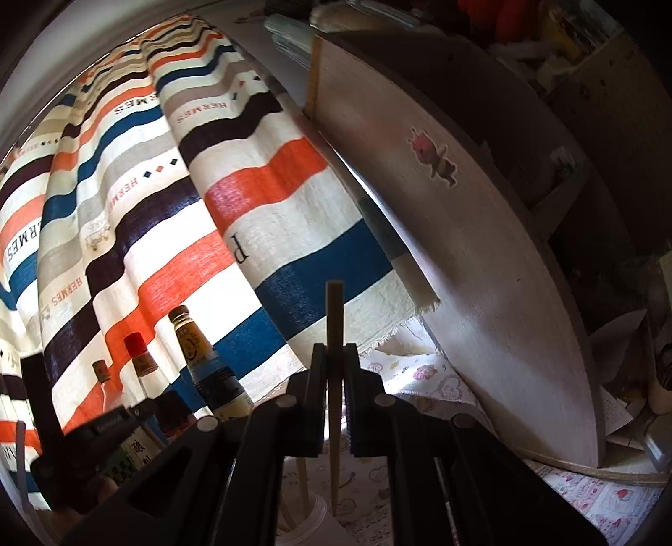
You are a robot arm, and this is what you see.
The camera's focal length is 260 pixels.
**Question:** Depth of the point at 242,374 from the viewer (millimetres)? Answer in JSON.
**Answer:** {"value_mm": 347}

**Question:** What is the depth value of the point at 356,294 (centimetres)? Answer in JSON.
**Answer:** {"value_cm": 26.5}

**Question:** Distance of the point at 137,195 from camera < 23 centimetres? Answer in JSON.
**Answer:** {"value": false}

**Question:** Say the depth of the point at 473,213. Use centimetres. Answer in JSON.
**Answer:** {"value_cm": 15.2}

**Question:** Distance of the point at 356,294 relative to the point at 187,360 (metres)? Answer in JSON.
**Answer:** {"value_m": 0.234}

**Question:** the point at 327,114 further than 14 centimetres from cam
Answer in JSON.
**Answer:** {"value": true}

